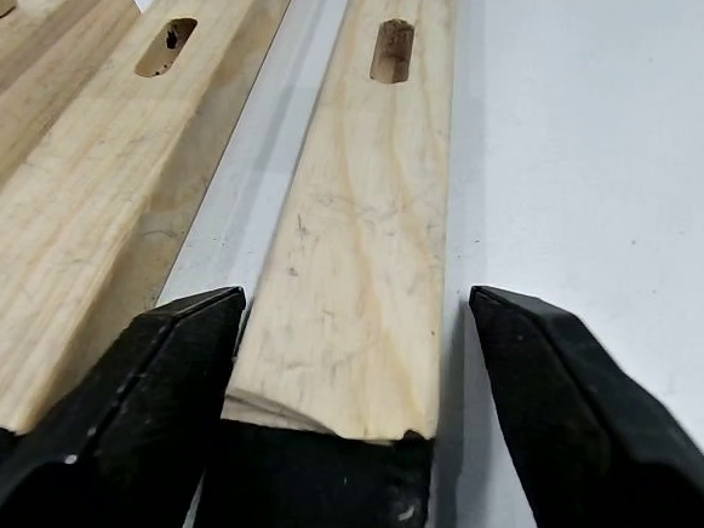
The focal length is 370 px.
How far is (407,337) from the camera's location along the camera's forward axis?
3.00 inches

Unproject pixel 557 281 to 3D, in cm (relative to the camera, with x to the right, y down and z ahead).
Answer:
(6.0, 0.5, 10.6)

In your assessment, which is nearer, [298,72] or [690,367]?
[690,367]

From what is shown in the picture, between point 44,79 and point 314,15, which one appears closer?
point 44,79

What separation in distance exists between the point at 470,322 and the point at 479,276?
15mm

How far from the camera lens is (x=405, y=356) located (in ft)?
0.243

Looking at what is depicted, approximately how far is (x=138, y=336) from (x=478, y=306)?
0.075 metres

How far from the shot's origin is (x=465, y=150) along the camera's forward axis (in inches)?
5.19

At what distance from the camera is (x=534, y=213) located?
4.60 inches

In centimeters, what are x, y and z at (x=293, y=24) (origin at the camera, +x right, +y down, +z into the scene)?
(-2.7, -11.3, 17.9)

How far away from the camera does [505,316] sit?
0.080 meters

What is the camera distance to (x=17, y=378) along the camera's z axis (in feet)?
0.241

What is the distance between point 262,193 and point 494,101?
0.095 m

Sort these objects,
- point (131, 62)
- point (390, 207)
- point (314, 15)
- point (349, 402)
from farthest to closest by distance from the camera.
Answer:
point (314, 15) > point (131, 62) > point (390, 207) > point (349, 402)

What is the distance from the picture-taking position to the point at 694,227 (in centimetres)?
11.2

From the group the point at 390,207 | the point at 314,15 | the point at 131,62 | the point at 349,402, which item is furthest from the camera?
the point at 314,15

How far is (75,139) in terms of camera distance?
0.357 feet

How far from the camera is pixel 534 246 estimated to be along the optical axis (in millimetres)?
112

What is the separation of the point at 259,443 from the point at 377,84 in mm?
102

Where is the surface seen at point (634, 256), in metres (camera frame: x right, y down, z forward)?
(0.085, -0.002, 0.108)

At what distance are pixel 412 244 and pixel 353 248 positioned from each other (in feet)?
0.046

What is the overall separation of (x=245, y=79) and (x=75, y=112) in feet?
0.186

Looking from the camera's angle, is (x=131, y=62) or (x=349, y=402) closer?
(x=349, y=402)
